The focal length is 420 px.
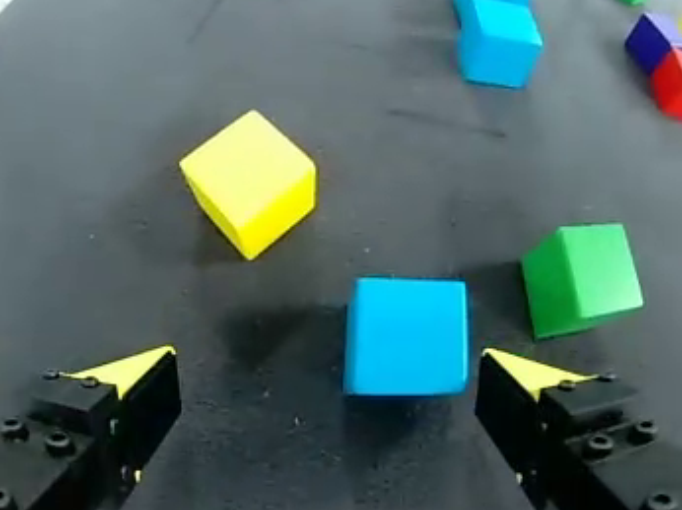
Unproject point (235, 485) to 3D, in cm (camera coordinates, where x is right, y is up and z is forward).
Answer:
(-3.2, -7.3, 11.2)

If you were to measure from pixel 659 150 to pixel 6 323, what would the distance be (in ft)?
1.037

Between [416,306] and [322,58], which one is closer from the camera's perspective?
[416,306]

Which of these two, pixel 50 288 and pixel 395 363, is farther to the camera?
pixel 50 288

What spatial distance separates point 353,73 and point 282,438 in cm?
14.8

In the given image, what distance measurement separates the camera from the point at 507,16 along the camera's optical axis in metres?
0.153

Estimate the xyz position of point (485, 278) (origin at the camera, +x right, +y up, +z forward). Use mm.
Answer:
(51, -9, 141)

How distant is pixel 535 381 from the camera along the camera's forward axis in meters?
0.085

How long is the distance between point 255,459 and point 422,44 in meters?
0.190

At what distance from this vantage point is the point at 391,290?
4.19 inches

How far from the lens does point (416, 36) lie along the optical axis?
18.3 cm

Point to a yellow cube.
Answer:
(249, 182)

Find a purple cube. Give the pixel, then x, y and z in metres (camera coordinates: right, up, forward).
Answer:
[651,38], at (0.197, 0.126, 0.178)

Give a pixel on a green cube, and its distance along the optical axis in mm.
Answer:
(584,278), 111 mm

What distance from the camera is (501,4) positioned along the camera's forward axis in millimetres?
156

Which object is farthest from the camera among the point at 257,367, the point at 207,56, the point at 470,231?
the point at 207,56

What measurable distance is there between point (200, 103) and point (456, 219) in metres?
0.115

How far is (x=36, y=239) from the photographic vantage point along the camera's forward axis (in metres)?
0.133

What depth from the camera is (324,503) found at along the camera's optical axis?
0.112 m

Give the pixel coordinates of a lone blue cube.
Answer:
[407, 335]

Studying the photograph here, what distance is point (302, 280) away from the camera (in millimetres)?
137
